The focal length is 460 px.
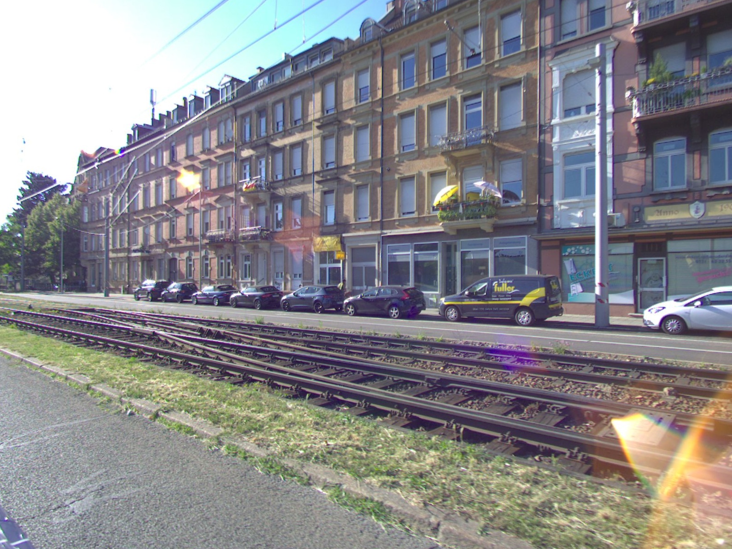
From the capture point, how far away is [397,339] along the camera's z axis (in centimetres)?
1077

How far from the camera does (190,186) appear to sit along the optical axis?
137 feet

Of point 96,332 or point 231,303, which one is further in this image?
point 231,303

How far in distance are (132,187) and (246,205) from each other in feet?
70.2

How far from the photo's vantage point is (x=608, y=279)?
16.5 metres

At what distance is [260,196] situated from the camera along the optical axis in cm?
3350

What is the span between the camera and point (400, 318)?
20733 mm

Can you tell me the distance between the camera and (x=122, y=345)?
9896 millimetres

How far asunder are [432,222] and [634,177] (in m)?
9.47

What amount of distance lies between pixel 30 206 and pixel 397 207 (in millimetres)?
77565

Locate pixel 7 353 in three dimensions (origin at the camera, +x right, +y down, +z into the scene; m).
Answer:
(-6.99, 1.49, 8.67)

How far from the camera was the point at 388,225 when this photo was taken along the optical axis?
88.5ft

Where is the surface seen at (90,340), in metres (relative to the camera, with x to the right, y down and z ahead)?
(-6.64, 1.54, 10.82)

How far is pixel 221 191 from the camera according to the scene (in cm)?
3819

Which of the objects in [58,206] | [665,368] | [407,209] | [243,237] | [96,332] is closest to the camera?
[665,368]

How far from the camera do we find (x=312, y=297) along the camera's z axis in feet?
80.2

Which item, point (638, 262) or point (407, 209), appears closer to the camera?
point (638, 262)

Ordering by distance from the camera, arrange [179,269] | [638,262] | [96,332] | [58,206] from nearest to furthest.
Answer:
[96,332] < [638,262] < [179,269] < [58,206]

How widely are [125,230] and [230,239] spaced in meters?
20.4

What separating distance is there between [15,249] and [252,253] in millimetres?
52103

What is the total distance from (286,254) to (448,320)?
16.5 m

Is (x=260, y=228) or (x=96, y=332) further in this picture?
(x=260, y=228)

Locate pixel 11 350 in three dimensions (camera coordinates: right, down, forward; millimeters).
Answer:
(-7032, 1461, 8823)
